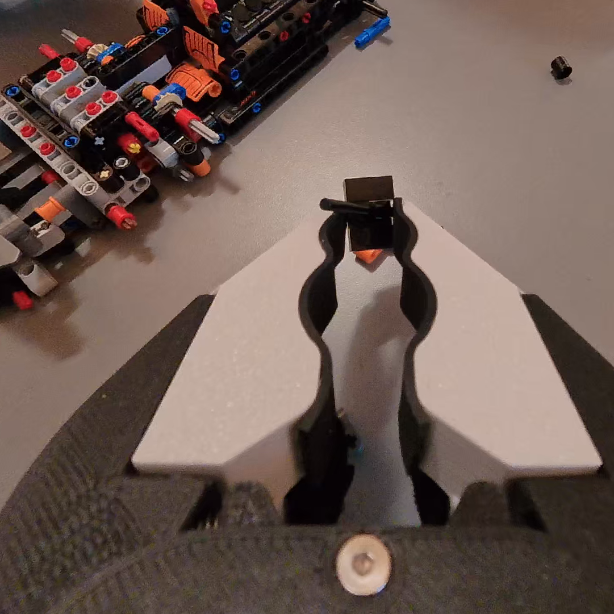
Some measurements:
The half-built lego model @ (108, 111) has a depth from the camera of 19.5 cm.
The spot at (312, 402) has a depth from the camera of 7.5 cm.
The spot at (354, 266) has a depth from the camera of 18.4 cm.
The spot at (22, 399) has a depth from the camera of 19.7 cm.
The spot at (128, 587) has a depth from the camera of 5.5 cm.
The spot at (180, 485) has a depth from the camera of 6.7 cm.
